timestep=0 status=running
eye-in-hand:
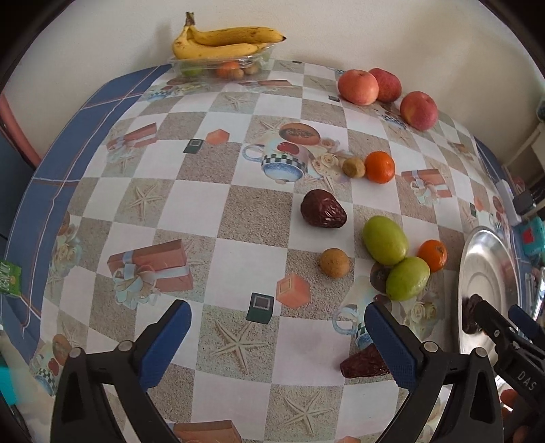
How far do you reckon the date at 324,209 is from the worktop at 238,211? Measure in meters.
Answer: 0.081 m
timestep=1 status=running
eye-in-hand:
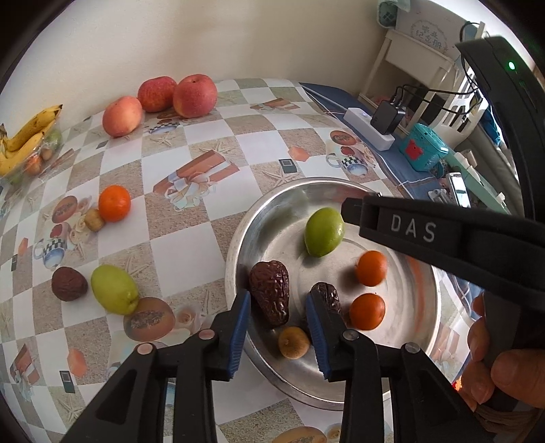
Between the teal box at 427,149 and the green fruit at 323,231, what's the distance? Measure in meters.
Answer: 0.329 m
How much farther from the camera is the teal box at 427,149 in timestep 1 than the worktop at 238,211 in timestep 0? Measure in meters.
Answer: 0.107 m
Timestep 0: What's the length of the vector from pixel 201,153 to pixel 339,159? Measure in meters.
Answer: 0.165 m
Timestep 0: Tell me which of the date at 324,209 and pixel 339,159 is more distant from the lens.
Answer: Pixel 339,159
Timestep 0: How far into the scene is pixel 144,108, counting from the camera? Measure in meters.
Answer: 0.252 m
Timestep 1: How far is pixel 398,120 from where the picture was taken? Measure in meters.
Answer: 0.301 m
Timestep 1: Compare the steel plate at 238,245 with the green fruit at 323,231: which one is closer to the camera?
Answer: The steel plate
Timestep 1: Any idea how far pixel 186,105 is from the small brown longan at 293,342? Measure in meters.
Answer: 0.336 m
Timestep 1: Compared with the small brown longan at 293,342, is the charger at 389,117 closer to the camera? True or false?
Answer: False
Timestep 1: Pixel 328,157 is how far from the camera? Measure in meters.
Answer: 0.282 m
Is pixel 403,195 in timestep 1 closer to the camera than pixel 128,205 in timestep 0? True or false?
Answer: False
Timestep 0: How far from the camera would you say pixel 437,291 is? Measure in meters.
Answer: 0.184 m
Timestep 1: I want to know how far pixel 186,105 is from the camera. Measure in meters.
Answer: 0.249 m
